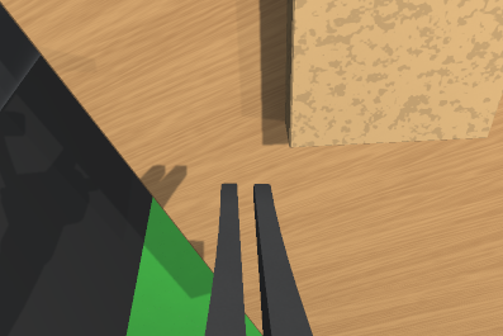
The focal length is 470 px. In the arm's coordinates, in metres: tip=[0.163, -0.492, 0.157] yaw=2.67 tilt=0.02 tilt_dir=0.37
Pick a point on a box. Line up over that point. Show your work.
Box: pixel (404, 36)
Going straight down, the gripper lands at: (241, 88)
Error right in the picture ≈ 0.064 m
Error up in the picture ≈ 0.038 m
Picture right, in the arm's axes = (cos(yaw), sin(yaw)) = (cos(2.67), sin(2.67)) = (-0.891, 0.454)
Picture up, in the arm's axes = (-sin(yaw), cos(yaw)) = (-0.454, -0.891)
Move = error right · picture right + error up · picture up = 0.064 · (-0.891, 0.454) + 0.038 · (-0.454, -0.891) = (-0.074, -0.005) m
Target = tip + move = (0.163, -0.492) + (-0.074, -0.005) = (0.089, -0.497) m
Distance to move = √((-0.074)² + (-0.005)²) = 0.074 m
Lined up to begin with (within 0.02 m)? 0.074 ≥ 0.02, so no
